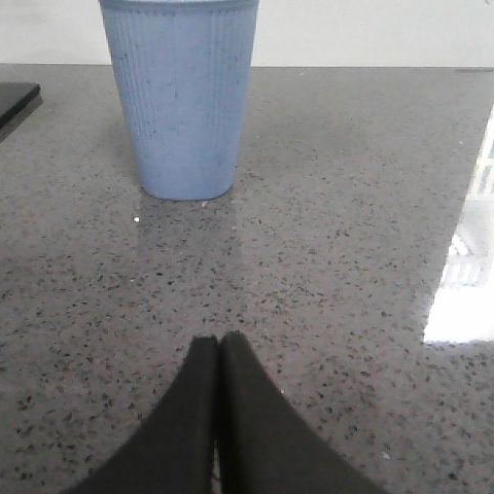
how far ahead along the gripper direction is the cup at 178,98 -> Roughly 6.2 in.
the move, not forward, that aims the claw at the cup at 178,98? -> Left: 0.9 in; up: 1.8 in.
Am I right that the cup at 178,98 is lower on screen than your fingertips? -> No.
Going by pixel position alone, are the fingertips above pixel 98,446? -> Yes.
